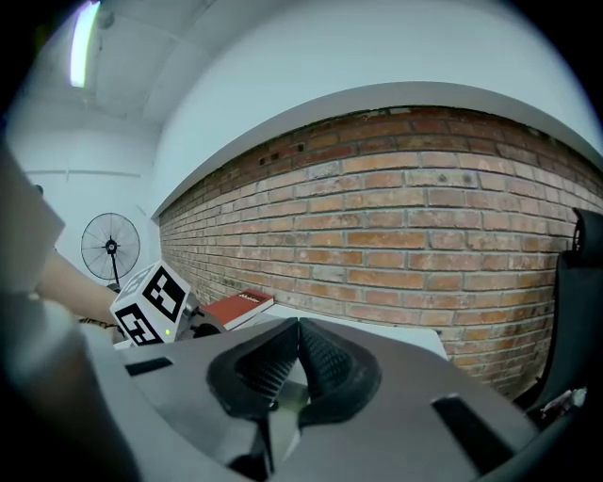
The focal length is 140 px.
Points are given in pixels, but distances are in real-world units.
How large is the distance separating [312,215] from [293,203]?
0.087 metres

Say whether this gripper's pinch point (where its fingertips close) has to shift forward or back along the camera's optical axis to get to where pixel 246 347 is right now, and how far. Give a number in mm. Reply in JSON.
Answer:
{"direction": "back", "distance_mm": 44}

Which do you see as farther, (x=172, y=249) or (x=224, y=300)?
(x=172, y=249)

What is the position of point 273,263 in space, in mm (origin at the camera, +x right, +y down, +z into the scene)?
(-114, 75, 568)

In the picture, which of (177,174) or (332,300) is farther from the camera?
(177,174)

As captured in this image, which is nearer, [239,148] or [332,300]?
[332,300]

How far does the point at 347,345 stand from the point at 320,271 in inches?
16.20

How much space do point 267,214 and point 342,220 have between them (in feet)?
1.002

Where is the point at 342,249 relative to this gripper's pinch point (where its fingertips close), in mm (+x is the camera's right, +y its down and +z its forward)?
(134, -39, 328)

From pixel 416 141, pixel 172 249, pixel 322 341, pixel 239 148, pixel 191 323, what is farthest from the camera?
pixel 172 249

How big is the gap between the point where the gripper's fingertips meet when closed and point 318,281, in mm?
386

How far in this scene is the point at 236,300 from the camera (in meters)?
0.523

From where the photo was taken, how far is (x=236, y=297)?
0.546 m

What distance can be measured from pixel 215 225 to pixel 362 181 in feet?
2.600

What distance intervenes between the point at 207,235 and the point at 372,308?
0.961 m

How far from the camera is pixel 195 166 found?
60.9 centimetres

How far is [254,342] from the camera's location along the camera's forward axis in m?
0.069

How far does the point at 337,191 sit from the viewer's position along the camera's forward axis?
42.7 cm

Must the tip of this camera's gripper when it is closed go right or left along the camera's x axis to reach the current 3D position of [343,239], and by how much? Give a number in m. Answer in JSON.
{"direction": "right", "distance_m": 0.136}

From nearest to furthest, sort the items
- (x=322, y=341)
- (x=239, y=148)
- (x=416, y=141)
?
(x=322, y=341) < (x=416, y=141) < (x=239, y=148)

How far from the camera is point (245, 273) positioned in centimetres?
65.6

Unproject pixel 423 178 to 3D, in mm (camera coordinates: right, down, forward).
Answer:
(339, -185, 304)

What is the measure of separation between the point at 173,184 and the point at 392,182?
1.340m

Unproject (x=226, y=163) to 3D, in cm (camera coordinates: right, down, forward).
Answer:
(-42.4, -46.1, 68.5)

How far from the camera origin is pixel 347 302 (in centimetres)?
43.6

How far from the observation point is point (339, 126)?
39.6 centimetres

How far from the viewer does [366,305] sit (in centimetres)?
40.8
